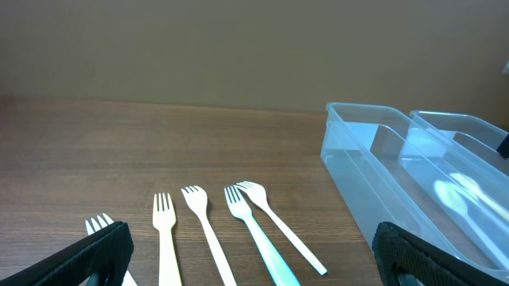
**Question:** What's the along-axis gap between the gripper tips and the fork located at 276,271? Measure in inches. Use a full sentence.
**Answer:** Only counting the approach direction, the fork located at 276,271 is forward of the fingertip plane by 4.3 inches.

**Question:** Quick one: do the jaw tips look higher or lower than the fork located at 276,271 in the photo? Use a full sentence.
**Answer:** In the photo, the jaw tips appear higher than the fork located at 276,271.

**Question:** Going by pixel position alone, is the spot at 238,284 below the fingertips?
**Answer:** Yes.

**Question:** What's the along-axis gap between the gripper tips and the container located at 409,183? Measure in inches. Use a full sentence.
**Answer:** Only counting the approach direction, the container located at 409,183 is forward of the fingertip plane by 11.4 inches.

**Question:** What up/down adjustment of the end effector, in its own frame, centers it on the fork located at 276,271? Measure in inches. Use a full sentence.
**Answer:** In the wrist view, the vertical jog that puts the tool tip in line with the fork located at 276,271 is 6.3 inches down.

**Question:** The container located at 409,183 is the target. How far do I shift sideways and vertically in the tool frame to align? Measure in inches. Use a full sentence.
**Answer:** The alignment correction needed for the container located at 409,183 in the gripper's frame is 10.3 inches to the right and 7.0 inches down.

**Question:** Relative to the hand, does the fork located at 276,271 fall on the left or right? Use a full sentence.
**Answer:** Relative to the end effector, the fork located at 276,271 falls on the right.

